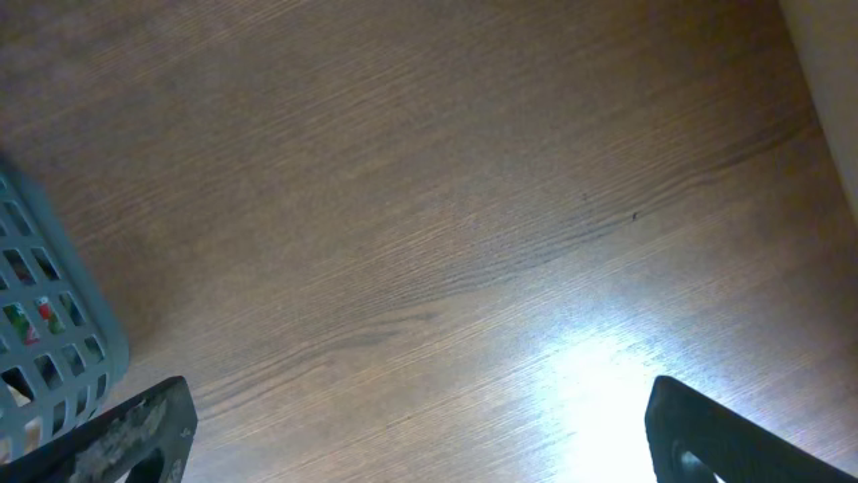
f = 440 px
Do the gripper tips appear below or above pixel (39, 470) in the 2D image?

Above.

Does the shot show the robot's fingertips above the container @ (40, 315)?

No.

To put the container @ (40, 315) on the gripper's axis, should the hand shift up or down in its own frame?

Down.

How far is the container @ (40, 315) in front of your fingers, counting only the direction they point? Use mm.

159 millimeters.

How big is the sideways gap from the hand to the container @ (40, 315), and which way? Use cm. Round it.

25 centimeters to the left.

